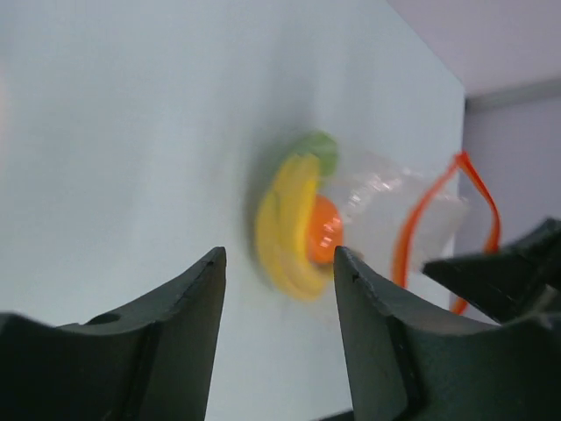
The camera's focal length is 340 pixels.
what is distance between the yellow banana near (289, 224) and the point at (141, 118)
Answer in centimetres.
17 centimetres
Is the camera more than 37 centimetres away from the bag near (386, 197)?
yep
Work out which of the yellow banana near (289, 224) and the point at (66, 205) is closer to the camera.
the point at (66, 205)
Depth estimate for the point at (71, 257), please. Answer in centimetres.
28 centimetres
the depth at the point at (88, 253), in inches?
11 inches
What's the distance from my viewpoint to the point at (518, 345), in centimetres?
4 centimetres
